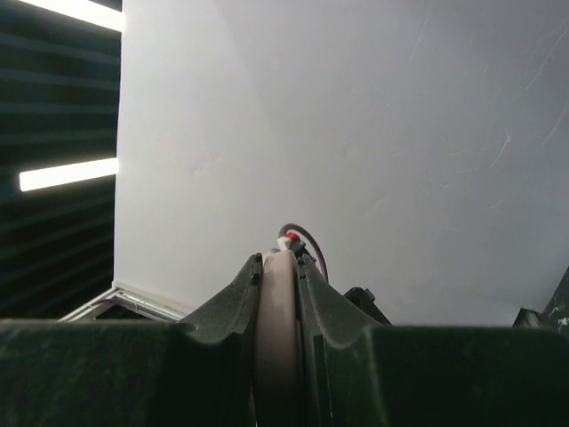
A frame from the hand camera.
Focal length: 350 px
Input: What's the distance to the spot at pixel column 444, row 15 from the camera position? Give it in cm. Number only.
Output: 55.6
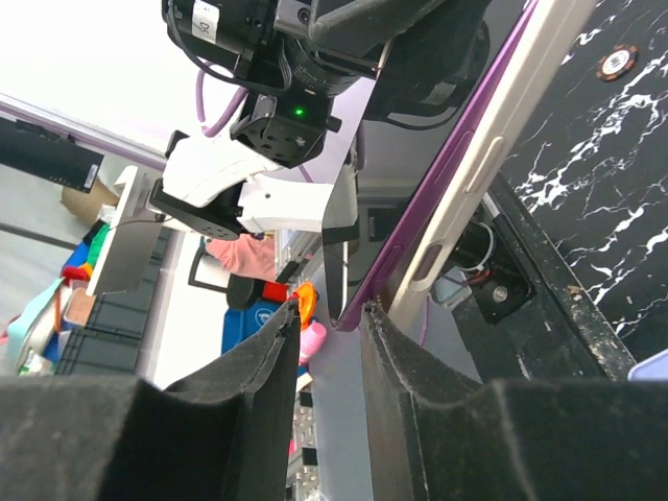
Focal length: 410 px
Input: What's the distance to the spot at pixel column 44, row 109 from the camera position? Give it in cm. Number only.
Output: 62.0
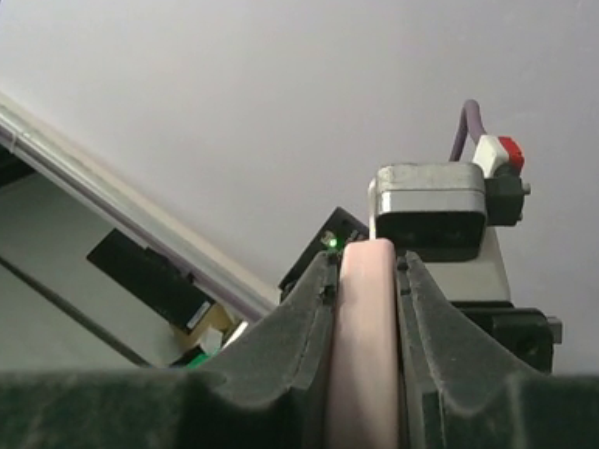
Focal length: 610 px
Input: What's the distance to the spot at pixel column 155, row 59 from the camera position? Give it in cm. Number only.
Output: 81.7
